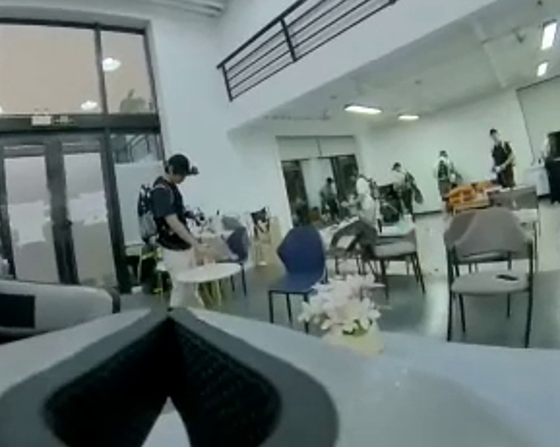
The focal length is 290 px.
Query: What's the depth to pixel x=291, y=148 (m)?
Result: 5.806 meters
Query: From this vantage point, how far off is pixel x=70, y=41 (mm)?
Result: 3085 millimeters
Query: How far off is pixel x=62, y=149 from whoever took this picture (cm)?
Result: 314.7 centimeters
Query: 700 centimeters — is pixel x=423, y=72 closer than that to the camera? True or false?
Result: true
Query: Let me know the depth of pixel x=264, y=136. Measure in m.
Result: 5.352 meters
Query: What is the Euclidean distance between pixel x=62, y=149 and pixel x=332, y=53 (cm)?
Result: 382.3 centimeters
